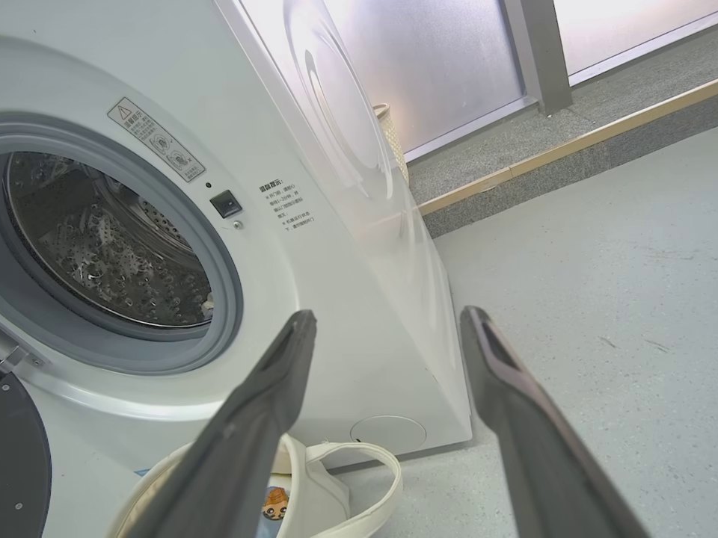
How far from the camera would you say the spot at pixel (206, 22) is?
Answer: Approximately 10.3 in.
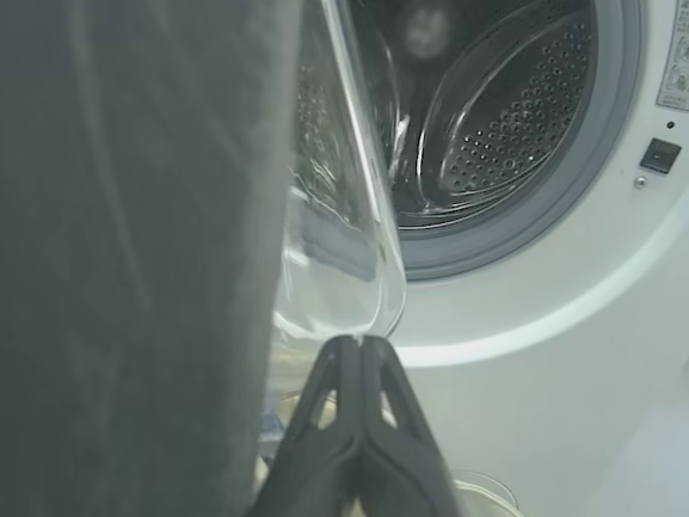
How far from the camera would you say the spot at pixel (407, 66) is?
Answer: Approximately 30.3 in.
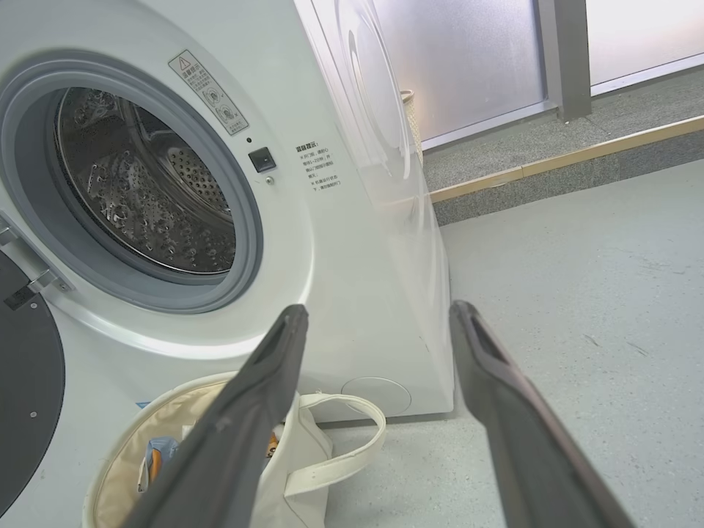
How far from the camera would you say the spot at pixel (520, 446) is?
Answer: Approximately 2.6 in.
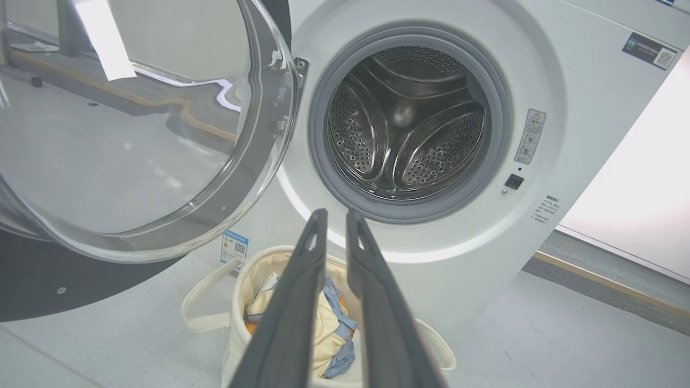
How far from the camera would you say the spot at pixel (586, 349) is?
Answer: Approximately 33.0 in.
